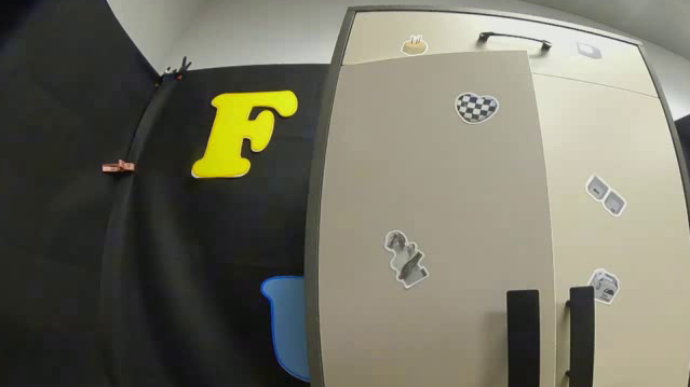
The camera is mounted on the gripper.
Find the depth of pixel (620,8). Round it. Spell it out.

Fifty inches

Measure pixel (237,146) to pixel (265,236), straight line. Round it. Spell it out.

Thirteen inches

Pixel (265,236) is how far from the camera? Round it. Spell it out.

Thirty-seven inches

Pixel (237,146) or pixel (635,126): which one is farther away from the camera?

Pixel (237,146)

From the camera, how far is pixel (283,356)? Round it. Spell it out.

Thirty-three inches

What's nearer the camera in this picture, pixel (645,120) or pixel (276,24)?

Pixel (645,120)

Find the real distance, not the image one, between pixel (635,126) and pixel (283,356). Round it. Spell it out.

Thirty-nine inches

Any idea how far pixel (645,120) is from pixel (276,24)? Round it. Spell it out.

Fifty-three inches

